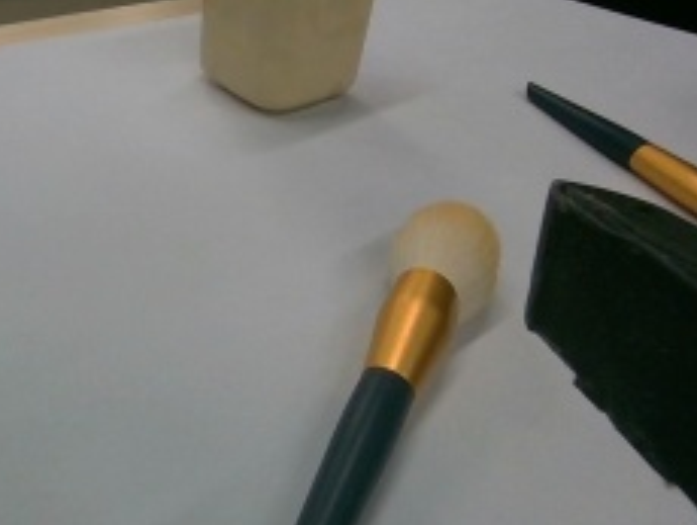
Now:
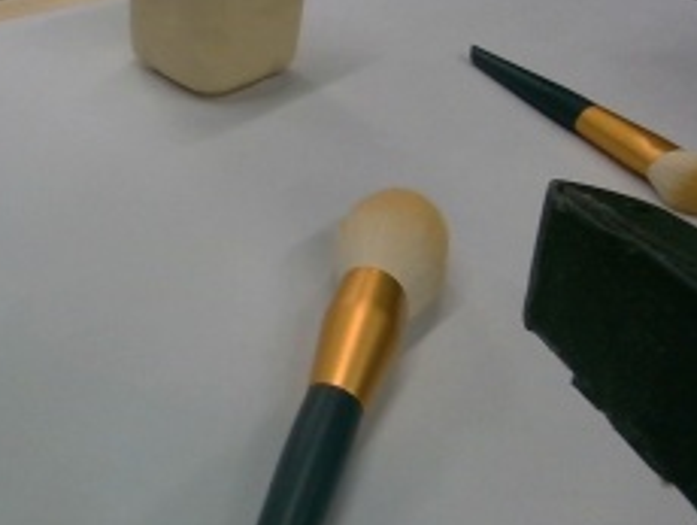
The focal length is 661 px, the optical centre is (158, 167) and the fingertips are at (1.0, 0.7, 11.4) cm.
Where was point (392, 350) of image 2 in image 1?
[443, 346]
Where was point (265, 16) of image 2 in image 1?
[330, 41]
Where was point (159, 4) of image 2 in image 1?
[230, 24]
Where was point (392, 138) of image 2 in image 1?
[447, 161]
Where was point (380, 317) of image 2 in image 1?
[433, 313]
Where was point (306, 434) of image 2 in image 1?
[358, 418]
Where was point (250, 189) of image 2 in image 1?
[308, 199]
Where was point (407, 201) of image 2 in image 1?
[462, 212]
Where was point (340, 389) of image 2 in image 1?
[395, 374]
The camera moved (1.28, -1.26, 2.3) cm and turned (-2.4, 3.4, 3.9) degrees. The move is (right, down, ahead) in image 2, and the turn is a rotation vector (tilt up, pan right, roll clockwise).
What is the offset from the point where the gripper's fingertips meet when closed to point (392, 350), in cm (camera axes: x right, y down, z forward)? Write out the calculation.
Same point in image 1: (443, 346)
Lens distortion: small
With the camera's turn undone = (443, 346) rotated by (2.4, -3.4, -3.9) degrees = (405, 295)
Disparity in y = 295 − 350 = -55 px
Pixels from centre = 295 − 167 = 128 px
Depth = (focal length × move down − pixels from centre × move ahead) ÷ disparity = (661 × (-1.26) − 128 × 2.3) ÷ (-55) = (-832.86 − 294.4) ÷ (-55) = -1127.26 ÷ (-55) = 20.5 cm
Right of the camera = (x − centre x) × depth ÷ focal length = (392 − 158) × 20.5 ÷ 661 = 7.3 cm
Down from the camera = (y − centre y) × depth ÷ focal length = (350 − 167) × 20.5 ÷ 661 = 5.7 cm
From the fingertips = (right, down, depth) − fingertips = (7.3, 5.7, 20.5) − (1.0, 0.7, 11.4) = (6.3, 5.0, 9.1) cm
Would closing now pinch that exact spot? no
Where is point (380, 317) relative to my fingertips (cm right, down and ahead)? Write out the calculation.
Same point in image 1: (433, 313)
Lens distortion: small
With the camera's turn undone = (433, 313) rotated by (2.4, -3.4, -3.9) degrees = (394, 264)
Disparity in y = 264 − 317 = -53 px
Pixels from centre = 264 − 167 = 97 px
Depth = (focal length × move down − pixels from centre × move ahead) ÷ disparity = (661 × (-1.26) − 97 × 2.3) ÷ (-53) = (-832.86 − 223.1) ÷ (-53) = -1055.96 ÷ (-53) = 19.9 cm
Right of the camera = (x − centre x) × depth ÷ focal length = (380 − 158) × 19.9 ÷ 661 = 6.7 cm
Down from the camera = (y − centre y) × depth ÷ focal length = (317 − 167) × 19.9 ÷ 661 = 4.5 cm
From the fingertips = (right, down, depth) − fingertips = (6.7, 4.5, 19.9) − (1.0, 0.7, 11.4) = (5.7, 3.8, 8.5) cm
Would closing now pinch that exact spot? no
